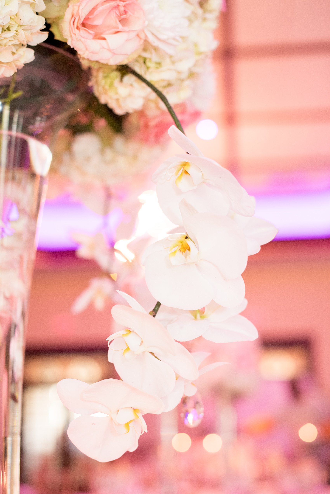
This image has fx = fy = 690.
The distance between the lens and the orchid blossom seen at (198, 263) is 560 millimeters.
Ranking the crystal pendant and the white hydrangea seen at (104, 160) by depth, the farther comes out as the white hydrangea.
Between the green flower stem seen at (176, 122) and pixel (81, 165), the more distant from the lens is pixel (81, 165).
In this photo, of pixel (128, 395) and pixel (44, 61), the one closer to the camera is pixel (128, 395).
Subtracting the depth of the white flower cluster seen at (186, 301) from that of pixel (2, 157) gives 171 millimeters.
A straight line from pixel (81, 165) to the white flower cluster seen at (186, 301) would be 407 millimeters long.
